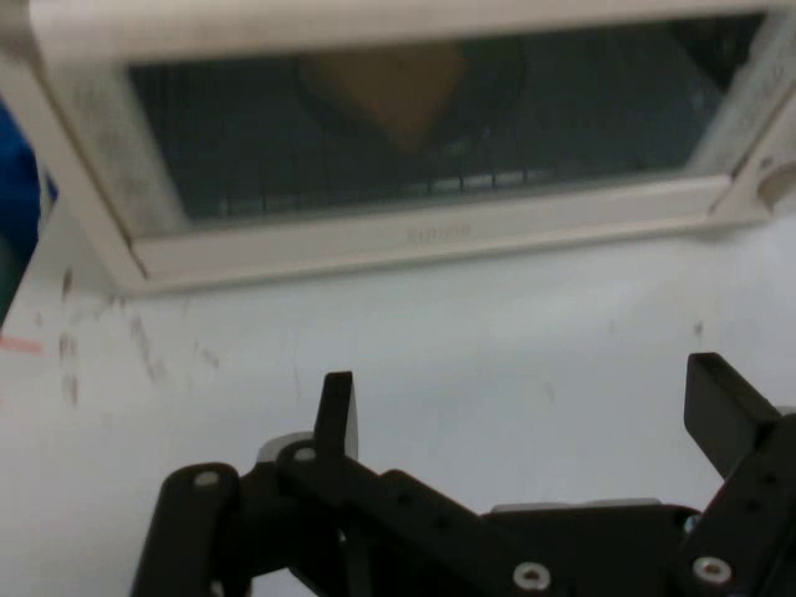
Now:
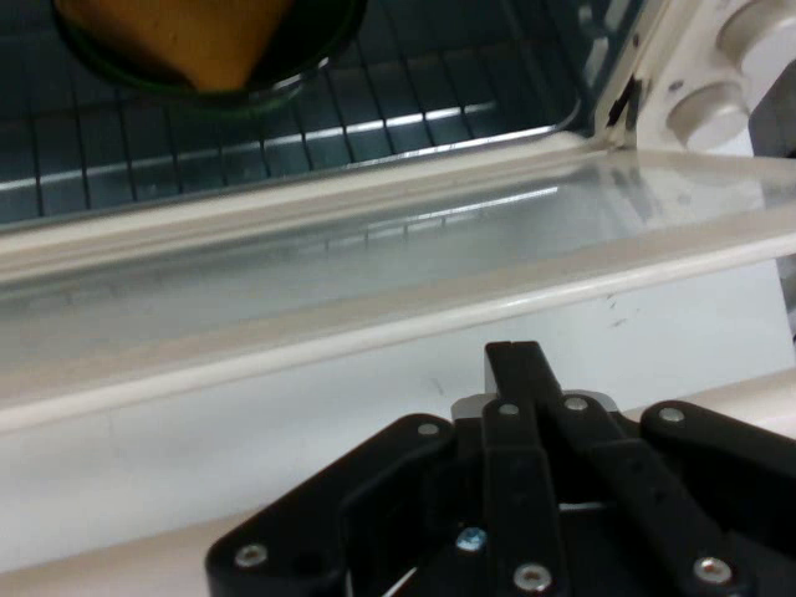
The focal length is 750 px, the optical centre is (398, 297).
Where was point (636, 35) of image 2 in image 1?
[737, 123]
